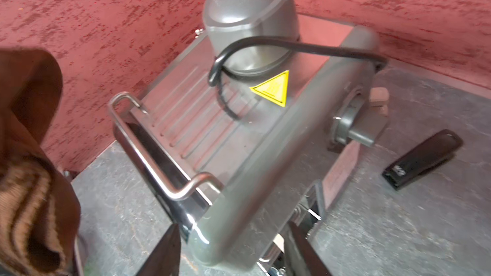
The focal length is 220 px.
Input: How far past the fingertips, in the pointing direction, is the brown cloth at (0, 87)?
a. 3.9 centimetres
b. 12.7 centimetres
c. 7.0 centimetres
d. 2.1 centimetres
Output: c
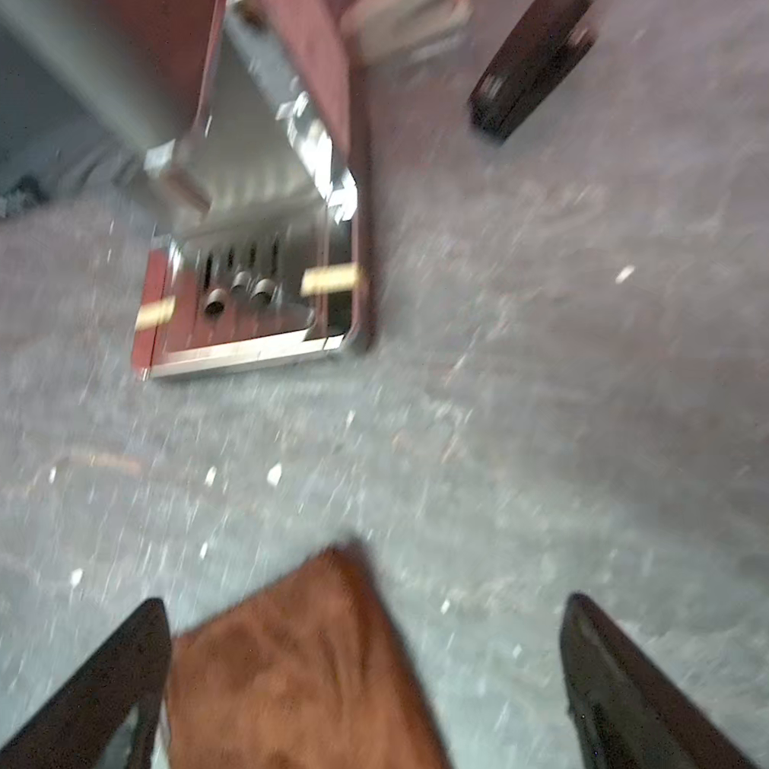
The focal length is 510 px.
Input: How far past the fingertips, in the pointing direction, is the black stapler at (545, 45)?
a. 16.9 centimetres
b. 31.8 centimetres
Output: b
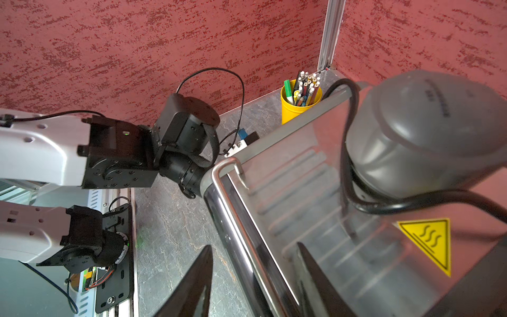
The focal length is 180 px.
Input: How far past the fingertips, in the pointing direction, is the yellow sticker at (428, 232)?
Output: 1.6 centimetres
